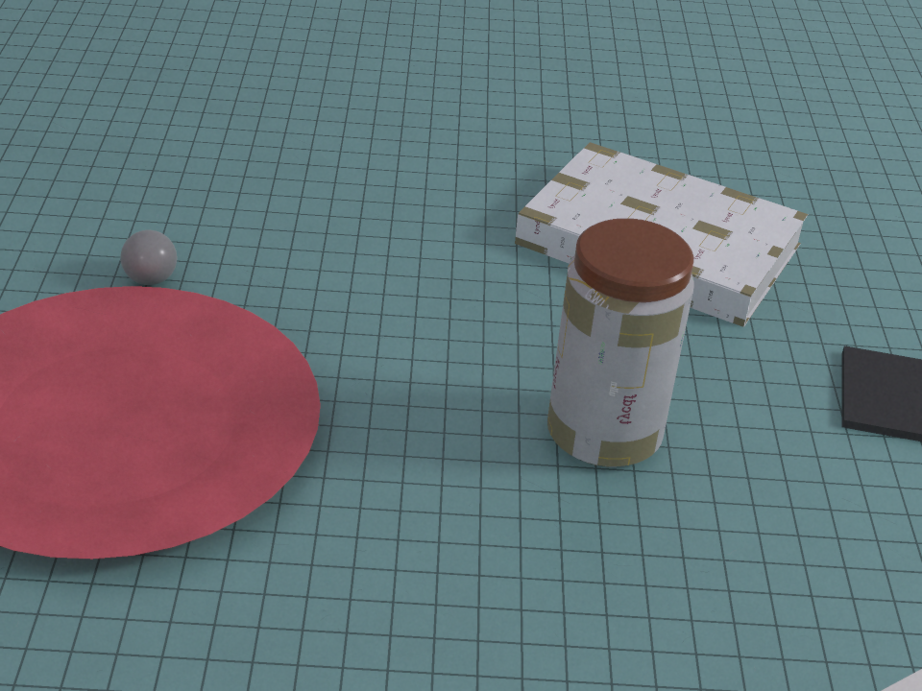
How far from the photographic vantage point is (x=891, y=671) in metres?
0.809

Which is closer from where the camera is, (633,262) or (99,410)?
(633,262)

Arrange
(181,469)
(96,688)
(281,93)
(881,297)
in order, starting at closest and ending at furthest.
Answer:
(96,688) < (181,469) < (881,297) < (281,93)

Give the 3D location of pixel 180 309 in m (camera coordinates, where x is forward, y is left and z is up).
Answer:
(1.004, 0.196, 0.025)

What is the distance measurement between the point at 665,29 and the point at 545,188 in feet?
1.248

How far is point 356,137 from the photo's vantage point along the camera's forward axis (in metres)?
1.227

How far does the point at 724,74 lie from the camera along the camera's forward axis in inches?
53.63

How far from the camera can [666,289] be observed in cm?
83.9

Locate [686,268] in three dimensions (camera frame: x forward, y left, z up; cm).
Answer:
(84.7, -13.2, 4.5)

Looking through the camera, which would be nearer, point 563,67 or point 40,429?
point 40,429

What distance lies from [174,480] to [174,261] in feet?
0.683

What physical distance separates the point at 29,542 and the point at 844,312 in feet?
1.983

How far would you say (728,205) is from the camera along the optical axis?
1.128 metres

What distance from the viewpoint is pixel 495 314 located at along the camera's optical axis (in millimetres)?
1045

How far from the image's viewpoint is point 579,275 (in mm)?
856

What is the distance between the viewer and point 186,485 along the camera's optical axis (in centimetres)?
88.1

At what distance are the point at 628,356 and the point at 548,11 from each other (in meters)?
0.677

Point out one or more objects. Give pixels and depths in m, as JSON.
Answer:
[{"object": "ball", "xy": [148, 257], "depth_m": 1.018}, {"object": "jar", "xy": [619, 341], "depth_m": 0.855}]
